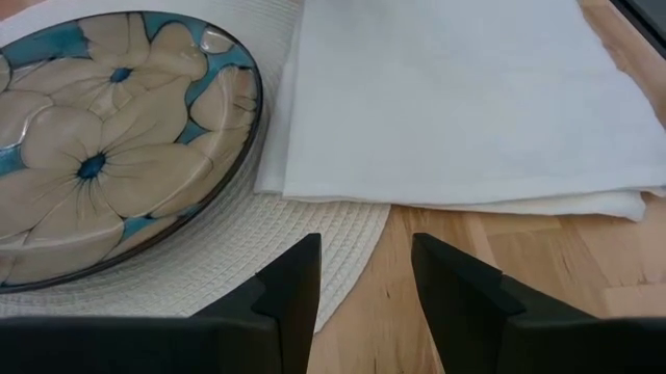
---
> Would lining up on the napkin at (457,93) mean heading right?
yep
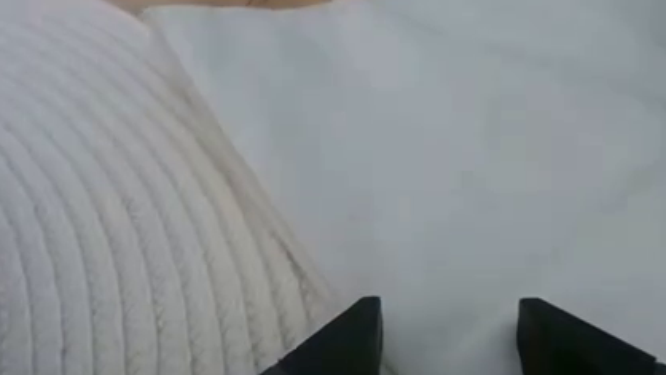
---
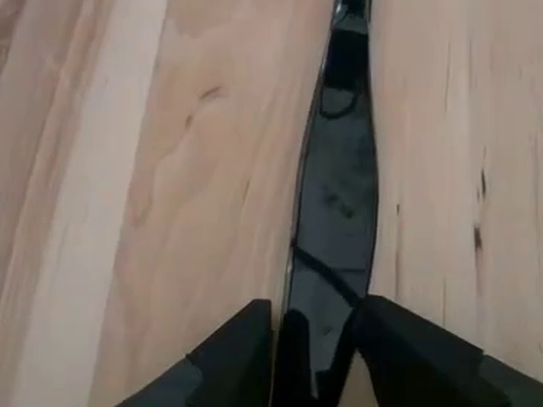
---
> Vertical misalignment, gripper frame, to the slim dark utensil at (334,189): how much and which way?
1.2 in up
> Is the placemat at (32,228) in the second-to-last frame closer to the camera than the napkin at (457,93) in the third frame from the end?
yep
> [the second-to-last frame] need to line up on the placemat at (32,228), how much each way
3.6 in to the left, 0.7 in up
